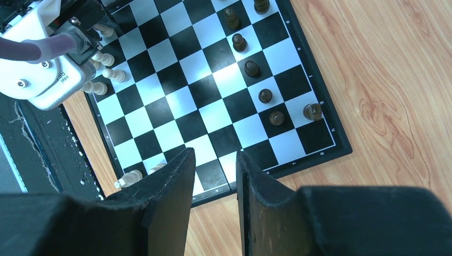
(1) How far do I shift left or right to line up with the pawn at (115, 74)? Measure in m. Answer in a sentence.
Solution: To be in line with the pawn at (115, 74), the fingertips should slide 0.128 m to the left.
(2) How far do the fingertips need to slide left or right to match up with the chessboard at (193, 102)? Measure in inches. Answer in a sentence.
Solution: With respect to the gripper tips, the lateral displacement of the chessboard at (193, 102) is 1.2 in to the left.
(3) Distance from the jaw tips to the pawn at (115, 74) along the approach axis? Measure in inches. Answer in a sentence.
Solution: Depth-wise, along the approach, the pawn at (115, 74) lies in front of the fingers by 5.7 in.
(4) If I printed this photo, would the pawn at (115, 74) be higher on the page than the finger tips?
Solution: Yes.
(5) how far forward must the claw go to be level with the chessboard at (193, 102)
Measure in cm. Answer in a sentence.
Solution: Measured along the approach axis, the fingertips are short of the chessboard at (193, 102) by 11.7 cm.
